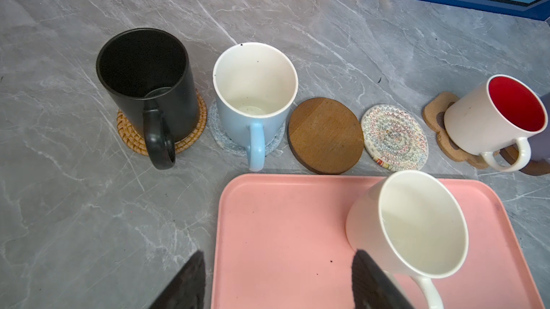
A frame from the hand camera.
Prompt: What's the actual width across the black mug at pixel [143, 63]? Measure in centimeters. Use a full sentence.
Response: Measured across, the black mug at pixel [143, 63] comes to 7.3cm.

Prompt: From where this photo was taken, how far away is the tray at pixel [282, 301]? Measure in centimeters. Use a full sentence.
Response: The image puts the tray at pixel [282, 301] at a depth of 25.1cm.

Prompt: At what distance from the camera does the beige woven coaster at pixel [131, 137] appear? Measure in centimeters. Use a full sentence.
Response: From the lens, the beige woven coaster at pixel [131, 137] is about 29.6cm away.

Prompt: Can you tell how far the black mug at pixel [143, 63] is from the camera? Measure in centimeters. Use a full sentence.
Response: The distance between the camera and the black mug at pixel [143, 63] comes out to 27.4cm.

